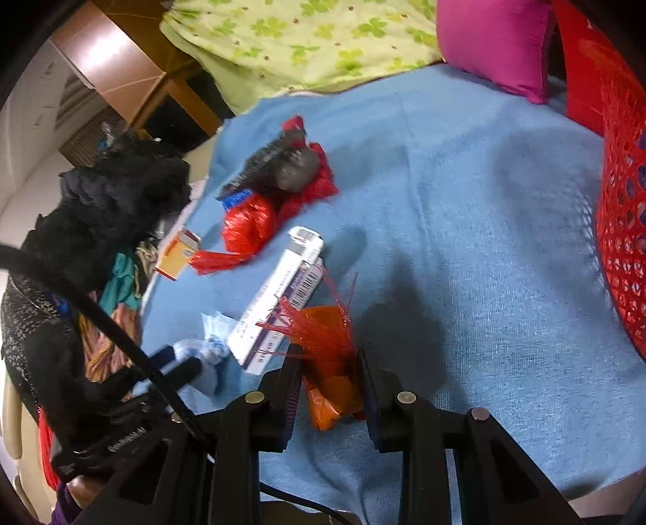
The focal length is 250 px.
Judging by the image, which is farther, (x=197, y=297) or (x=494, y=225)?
(x=197, y=297)

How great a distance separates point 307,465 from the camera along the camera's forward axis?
5.11 inches

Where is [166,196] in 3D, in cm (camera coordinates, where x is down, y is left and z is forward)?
(-24.9, 46.0, 57.0)

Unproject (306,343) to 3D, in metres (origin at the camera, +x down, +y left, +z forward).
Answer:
(0.030, 0.010, 0.119)

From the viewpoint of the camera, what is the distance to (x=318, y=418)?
10.5cm

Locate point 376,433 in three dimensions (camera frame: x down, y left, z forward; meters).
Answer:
(0.049, -0.016, 0.068)

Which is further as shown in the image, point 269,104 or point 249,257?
point 269,104

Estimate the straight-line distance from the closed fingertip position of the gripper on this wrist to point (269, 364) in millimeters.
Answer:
76

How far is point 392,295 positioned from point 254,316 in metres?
0.106

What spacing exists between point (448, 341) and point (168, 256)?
15.37 inches

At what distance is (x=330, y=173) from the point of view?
0.812ft

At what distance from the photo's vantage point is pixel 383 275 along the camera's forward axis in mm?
171

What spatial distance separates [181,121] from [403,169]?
1002mm

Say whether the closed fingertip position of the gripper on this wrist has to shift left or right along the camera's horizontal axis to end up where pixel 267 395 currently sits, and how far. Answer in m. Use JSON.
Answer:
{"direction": "left", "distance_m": 0.022}

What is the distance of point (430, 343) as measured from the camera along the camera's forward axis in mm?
133

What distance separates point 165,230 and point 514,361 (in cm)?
78.9

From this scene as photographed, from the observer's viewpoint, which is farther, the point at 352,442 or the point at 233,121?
the point at 233,121

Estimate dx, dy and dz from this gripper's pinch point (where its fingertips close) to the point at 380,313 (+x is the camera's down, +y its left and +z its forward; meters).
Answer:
(-0.016, -0.035, 0.030)

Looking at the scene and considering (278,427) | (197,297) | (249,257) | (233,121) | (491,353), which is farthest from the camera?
(233,121)

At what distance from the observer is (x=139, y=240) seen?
53.5 centimetres

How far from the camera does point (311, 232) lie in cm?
18.4

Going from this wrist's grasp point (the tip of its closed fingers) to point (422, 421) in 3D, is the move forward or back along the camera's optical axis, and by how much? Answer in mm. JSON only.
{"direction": "back", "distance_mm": 67}

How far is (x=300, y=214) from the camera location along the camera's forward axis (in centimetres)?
26.4

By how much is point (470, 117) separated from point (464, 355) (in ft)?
0.896

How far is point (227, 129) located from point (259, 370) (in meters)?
0.668

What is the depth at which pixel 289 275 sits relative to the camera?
0.593 ft

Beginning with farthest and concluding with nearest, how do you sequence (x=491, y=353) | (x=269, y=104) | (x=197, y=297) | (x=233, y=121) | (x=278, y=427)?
1. (x=233, y=121)
2. (x=269, y=104)
3. (x=197, y=297)
4. (x=491, y=353)
5. (x=278, y=427)
